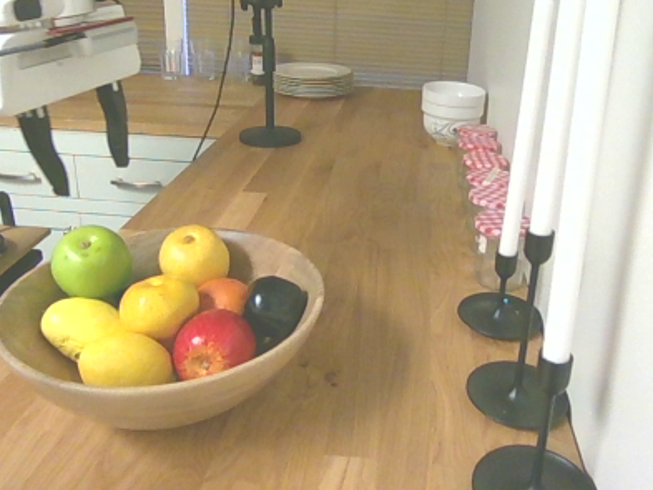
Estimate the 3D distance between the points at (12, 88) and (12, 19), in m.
0.06
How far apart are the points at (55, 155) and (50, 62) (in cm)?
9.3
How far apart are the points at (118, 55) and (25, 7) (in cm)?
13.7
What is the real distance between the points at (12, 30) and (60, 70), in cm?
6.8
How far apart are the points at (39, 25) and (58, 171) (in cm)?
14.6
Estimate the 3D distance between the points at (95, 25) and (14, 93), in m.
0.13
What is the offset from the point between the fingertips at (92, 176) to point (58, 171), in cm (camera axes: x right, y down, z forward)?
-1.0, -0.6, -5.5
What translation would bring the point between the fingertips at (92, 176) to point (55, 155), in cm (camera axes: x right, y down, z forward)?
-1.1, -2.3, -6.0
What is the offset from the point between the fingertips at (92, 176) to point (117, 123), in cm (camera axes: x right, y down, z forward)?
2.0, -6.0, 1.8
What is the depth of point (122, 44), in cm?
72.3
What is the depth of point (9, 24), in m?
0.57
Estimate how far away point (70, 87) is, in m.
0.66
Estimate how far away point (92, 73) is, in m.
0.68
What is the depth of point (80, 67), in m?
0.67
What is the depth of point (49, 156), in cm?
64.8
